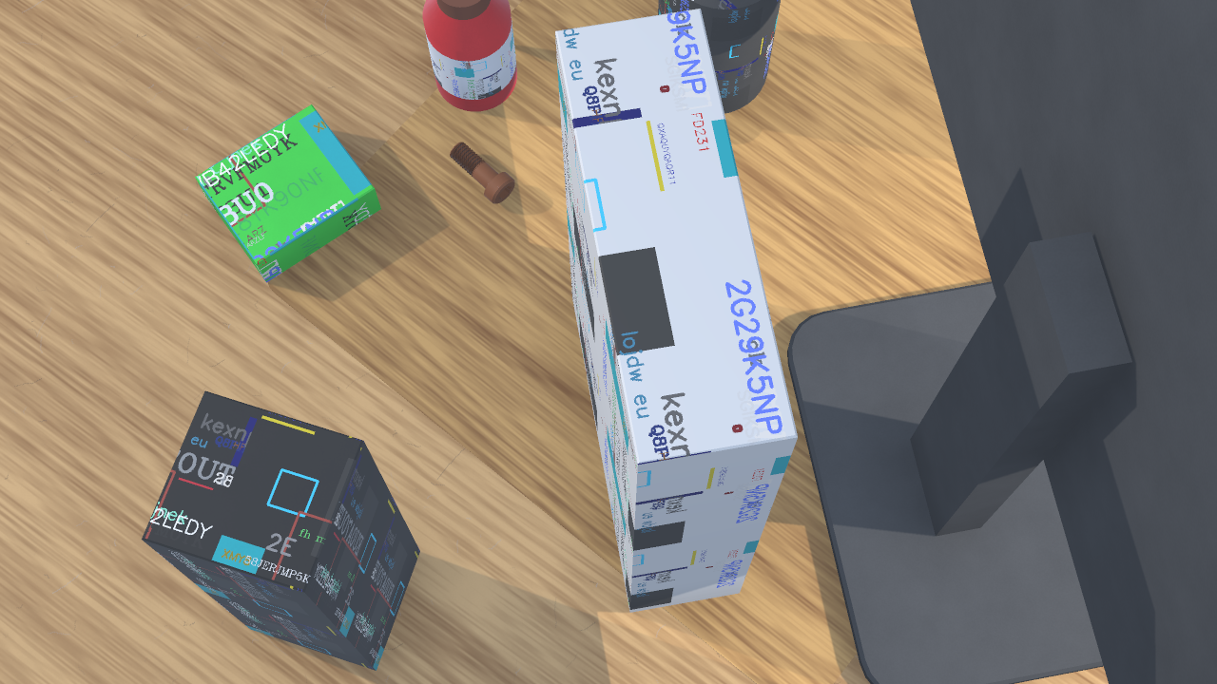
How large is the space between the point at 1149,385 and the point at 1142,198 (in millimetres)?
73

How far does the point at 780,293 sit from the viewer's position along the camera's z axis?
3.038 feet

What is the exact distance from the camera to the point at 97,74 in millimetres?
976

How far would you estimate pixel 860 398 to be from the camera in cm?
89.4

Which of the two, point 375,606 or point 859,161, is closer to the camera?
point 375,606

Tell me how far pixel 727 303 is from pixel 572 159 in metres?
0.110

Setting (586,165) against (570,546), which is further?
(570,546)

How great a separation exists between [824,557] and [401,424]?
243 mm

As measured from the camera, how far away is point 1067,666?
0.843 m

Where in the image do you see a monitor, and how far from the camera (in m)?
(1040, 367), 0.645 m

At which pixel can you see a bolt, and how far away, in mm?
[483, 173], 936 mm

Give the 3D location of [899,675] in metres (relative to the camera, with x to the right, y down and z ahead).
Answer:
(0.151, 0.174, 0.842)

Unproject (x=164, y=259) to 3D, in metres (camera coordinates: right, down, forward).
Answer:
(-0.256, -0.047, 0.934)

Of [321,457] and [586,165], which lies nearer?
[586,165]

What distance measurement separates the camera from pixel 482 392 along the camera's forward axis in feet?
2.972

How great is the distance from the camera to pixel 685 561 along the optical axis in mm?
764

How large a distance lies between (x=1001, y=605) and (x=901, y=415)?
0.376 ft

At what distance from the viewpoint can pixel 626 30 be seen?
649 millimetres

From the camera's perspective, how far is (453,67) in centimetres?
92.0
